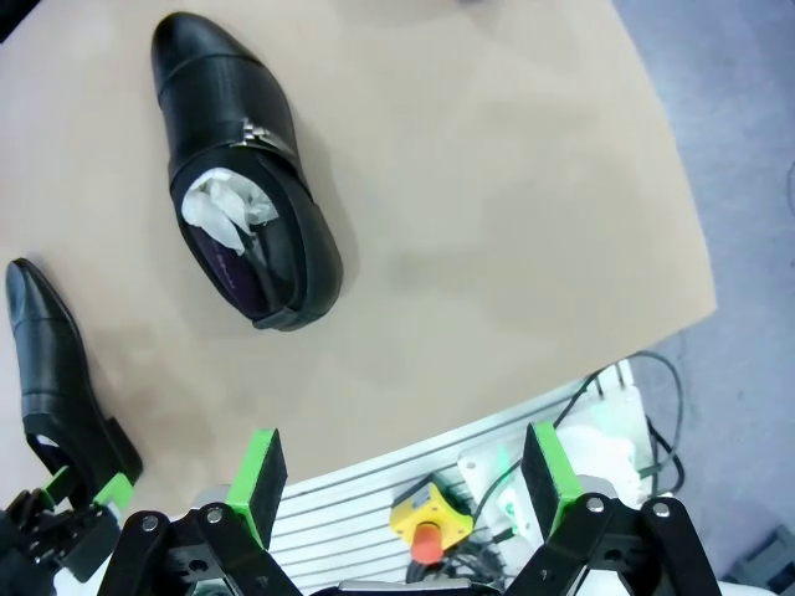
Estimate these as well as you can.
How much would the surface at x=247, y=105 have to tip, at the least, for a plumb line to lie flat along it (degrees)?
approximately 31°
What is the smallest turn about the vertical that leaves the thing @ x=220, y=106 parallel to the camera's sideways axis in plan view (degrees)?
approximately 67°
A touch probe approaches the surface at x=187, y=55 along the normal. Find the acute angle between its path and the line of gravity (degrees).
approximately 16°
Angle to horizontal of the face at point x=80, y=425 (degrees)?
approximately 88°
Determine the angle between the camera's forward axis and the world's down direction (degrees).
approximately 14°
